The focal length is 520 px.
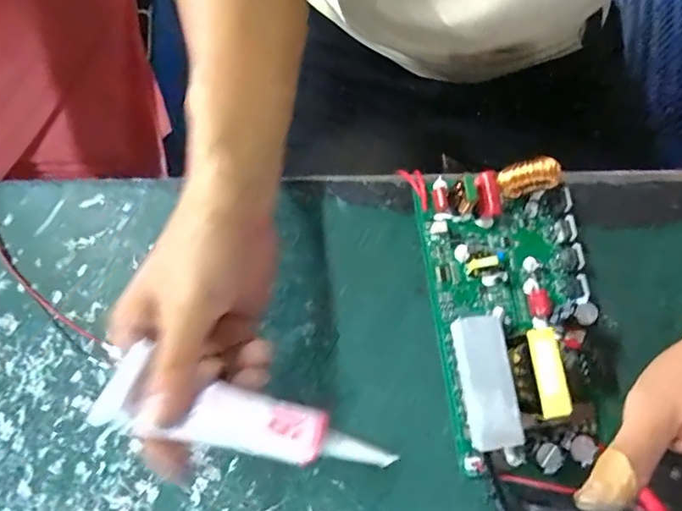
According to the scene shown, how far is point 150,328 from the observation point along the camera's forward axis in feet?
0.833

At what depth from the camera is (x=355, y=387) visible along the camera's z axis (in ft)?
1.067

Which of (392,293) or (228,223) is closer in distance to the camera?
(228,223)

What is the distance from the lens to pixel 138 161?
81.3 centimetres

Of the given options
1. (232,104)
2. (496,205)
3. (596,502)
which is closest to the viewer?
(596,502)

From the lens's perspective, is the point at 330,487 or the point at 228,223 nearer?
the point at 228,223

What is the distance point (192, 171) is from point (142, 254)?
0.090 metres

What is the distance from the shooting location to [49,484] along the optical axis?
31.6cm

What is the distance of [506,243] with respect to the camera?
0.340m

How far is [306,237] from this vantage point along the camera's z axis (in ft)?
1.132

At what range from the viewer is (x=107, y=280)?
1.127ft

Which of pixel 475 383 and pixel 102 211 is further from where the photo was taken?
pixel 102 211

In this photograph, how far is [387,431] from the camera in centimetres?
31.8

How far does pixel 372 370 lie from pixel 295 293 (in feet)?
0.230

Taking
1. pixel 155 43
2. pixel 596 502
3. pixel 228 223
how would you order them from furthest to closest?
pixel 155 43 > pixel 228 223 > pixel 596 502

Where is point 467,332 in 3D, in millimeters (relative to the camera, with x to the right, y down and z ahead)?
(70, 42, 281)

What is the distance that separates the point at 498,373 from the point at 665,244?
0.171 meters

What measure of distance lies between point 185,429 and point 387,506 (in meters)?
0.139

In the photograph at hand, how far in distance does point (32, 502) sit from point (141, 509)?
0.063 meters

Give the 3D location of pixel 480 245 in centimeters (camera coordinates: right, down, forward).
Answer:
(9.4, -0.7, 34.0)

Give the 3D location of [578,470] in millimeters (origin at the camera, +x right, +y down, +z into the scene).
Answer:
(130, 118, 275)

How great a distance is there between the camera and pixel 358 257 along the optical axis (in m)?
0.346

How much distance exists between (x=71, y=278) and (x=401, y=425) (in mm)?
230
